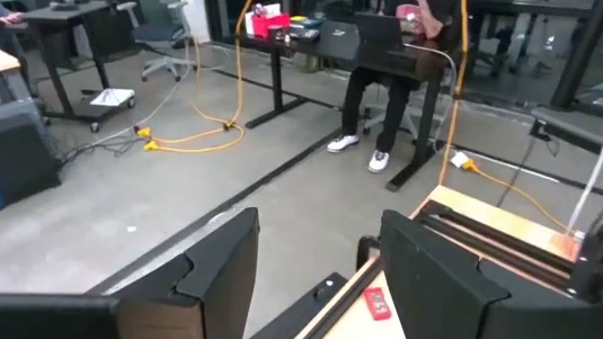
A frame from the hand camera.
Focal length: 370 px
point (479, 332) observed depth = 0.06 m
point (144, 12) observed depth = 3.69 m
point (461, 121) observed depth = 3.11 m
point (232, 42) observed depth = 5.01 m
